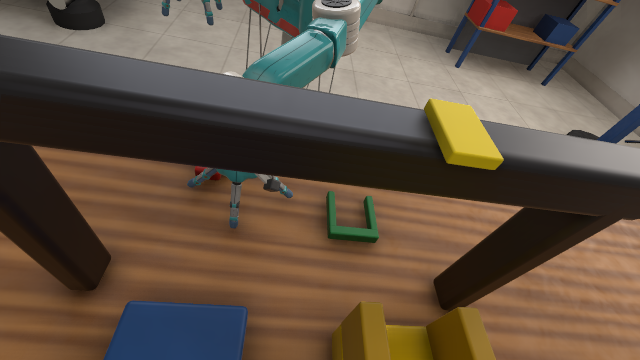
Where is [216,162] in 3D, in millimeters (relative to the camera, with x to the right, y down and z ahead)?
(-80, -13, 223)

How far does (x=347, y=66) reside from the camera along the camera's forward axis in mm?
2955

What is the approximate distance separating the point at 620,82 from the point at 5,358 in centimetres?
540.0

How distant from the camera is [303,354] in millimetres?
428

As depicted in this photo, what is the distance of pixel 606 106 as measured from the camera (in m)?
3.68

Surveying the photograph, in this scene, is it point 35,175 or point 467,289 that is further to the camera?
point 467,289

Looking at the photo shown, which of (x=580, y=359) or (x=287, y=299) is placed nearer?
(x=287, y=299)

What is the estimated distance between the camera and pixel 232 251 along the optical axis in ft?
1.67

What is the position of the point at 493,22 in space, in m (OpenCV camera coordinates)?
(1.893, -1.719, 3.152)

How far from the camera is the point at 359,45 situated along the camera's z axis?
3.36m

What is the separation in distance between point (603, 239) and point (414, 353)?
2.210ft

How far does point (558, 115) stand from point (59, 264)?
423.3 cm

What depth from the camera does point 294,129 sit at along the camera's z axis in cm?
20.4

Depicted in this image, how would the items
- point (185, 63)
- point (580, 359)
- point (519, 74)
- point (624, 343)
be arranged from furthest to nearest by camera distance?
point (519, 74)
point (185, 63)
point (624, 343)
point (580, 359)

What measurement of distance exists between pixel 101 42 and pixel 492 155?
10.042 feet

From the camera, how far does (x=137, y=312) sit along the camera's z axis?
37.6 centimetres

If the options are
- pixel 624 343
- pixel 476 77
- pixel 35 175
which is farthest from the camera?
pixel 476 77

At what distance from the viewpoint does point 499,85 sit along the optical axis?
11.287ft

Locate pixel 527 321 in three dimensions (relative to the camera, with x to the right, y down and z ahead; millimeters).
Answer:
(386, 263, 537)

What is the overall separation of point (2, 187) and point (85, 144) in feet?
0.41

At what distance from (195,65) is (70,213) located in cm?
240.5

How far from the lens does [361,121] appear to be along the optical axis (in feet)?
0.72

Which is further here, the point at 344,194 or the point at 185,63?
the point at 185,63
